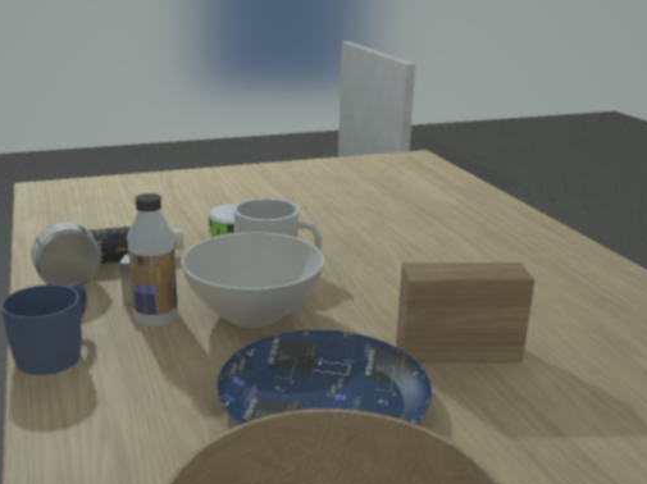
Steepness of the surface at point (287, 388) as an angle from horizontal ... 0 degrees
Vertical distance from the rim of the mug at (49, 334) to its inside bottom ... 0.065 metres
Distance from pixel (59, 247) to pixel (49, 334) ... 0.210 metres
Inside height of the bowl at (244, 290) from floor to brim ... 0.073 metres
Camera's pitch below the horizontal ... 22 degrees
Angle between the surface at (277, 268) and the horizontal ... 54 degrees
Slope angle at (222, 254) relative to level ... 66 degrees
